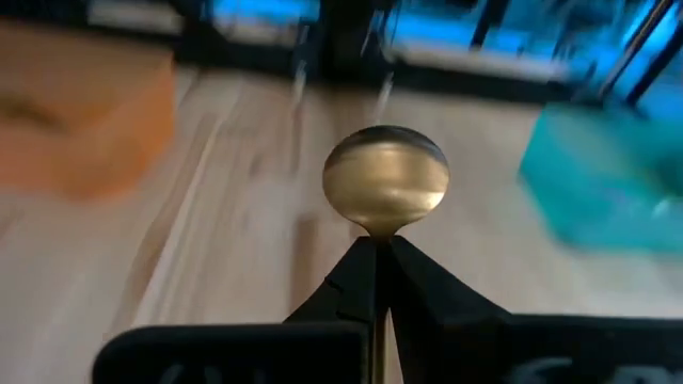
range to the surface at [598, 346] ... 1.4in
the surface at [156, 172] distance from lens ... 11.4in
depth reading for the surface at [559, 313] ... 9.8in
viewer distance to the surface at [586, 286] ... 10.6in
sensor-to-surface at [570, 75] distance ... 21.3in
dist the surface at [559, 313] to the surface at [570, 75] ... 17.5in
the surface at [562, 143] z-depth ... 11.7in
